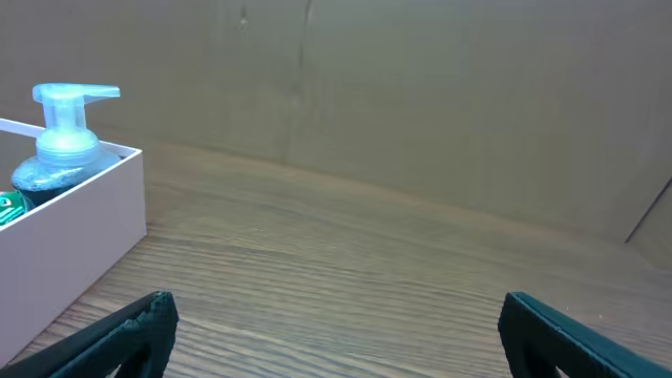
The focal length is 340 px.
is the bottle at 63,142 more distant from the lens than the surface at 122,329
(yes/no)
Yes.
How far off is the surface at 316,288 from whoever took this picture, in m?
0.367 metres.
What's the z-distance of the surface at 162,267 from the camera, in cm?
34.8 centimetres.
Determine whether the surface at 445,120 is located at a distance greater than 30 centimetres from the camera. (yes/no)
Yes.
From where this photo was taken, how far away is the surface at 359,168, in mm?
624 millimetres.
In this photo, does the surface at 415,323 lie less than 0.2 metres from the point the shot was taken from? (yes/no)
No.
